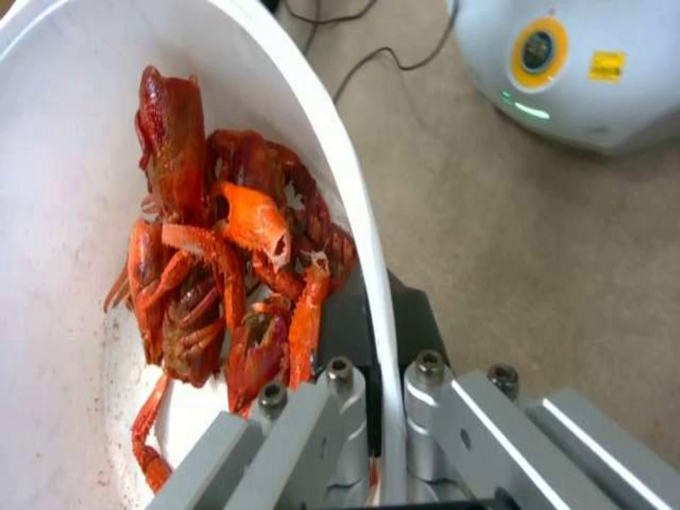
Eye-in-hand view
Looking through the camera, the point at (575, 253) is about 74 cm away.
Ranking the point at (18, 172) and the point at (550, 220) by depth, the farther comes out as the point at (550, 220).
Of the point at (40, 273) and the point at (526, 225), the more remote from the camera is the point at (526, 225).
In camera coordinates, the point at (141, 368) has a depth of 19 cm.
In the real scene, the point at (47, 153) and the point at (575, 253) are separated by 86 cm, point to point.
